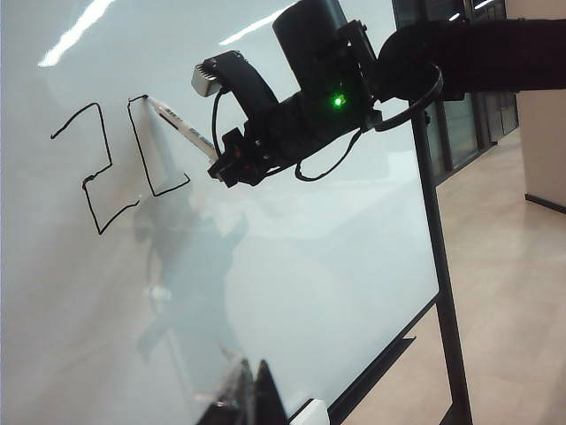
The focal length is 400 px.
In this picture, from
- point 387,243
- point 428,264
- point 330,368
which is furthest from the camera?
point 428,264

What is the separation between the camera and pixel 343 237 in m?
0.738

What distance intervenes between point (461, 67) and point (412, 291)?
684 millimetres

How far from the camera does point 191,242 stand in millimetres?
521

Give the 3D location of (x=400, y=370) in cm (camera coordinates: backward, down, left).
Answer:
(-177.3, 69.0, -48.2)

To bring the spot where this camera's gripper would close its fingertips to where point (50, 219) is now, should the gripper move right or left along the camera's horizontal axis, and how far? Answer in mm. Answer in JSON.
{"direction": "left", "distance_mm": 235}

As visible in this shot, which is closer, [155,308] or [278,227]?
[155,308]

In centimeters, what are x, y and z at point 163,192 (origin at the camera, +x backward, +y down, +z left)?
(-49.2, -2.6, 15.6)

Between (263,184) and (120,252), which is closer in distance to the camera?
(120,252)

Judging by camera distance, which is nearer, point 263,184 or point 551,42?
point 551,42

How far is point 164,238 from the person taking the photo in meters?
0.496

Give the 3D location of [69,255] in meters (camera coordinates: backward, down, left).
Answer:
(-0.423, 0.044, 0.232)

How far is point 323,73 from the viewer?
340 mm

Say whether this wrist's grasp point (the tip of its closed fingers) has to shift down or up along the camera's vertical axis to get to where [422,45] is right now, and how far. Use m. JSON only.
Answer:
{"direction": "up", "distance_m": 0.168}

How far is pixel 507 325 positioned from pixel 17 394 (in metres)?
1.956

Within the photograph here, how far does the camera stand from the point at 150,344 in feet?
1.594

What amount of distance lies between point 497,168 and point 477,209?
1.220 m

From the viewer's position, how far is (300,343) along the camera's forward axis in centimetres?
66.3

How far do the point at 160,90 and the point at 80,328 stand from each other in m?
0.285

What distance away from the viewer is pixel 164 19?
19.31 inches

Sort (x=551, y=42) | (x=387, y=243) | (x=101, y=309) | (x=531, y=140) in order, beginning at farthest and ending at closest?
1. (x=531, y=140)
2. (x=387, y=243)
3. (x=101, y=309)
4. (x=551, y=42)

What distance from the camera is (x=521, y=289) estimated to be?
2.089 meters

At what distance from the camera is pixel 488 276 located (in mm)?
2291

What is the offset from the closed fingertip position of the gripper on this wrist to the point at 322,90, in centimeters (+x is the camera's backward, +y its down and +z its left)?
(-25.0, -14.3, -3.6)

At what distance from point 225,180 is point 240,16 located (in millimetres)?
322

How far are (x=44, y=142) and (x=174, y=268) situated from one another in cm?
20.0

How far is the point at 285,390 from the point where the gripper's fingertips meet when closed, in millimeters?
596
